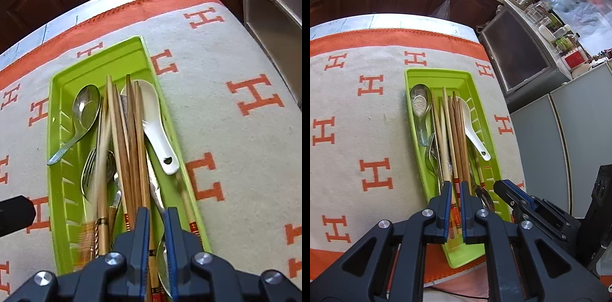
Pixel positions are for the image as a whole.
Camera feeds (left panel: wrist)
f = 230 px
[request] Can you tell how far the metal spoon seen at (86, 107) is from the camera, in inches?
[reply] 9.9
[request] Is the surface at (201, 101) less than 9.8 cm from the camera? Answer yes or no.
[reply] No
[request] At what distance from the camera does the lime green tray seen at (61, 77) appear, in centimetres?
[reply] 24.6
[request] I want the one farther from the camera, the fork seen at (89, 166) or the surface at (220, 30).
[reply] surface at (220, 30)
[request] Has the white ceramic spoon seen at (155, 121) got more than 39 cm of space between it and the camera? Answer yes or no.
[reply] No
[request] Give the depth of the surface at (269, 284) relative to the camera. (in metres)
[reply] 0.059
